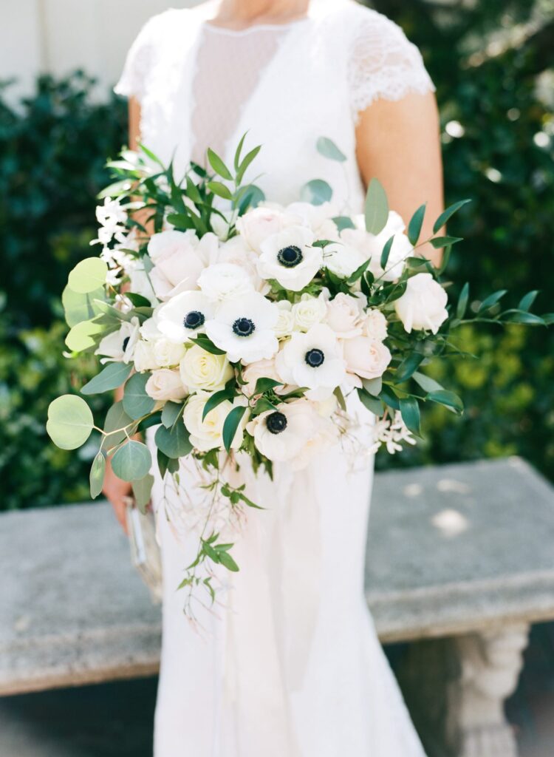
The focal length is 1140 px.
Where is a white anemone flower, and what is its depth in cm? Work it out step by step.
Location: (312, 361)
Opposite edges: (301, 333), (326, 398)
Span in the image = sqrt((326 - 301)**2 + (398 - 333)**2) = 70 px
Physical span ~ 7.4 cm
Depth = focal length * physical span / span in the image = 1140 * 7.4 / 70 = 120.5 cm
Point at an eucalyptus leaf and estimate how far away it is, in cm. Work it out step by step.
Location: (375, 208)
Opposite edges: (375, 233), (376, 179)
Span in the image = sqrt((376 - 375)**2 + (233 - 179)**2) = 54 px
Physical span ~ 6.4 cm
Depth = focal length * physical span / span in the image = 1140 * 6.4 / 54 = 135.1 cm
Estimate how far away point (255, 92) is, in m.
1.501
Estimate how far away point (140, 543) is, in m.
1.643
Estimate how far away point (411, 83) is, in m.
1.452
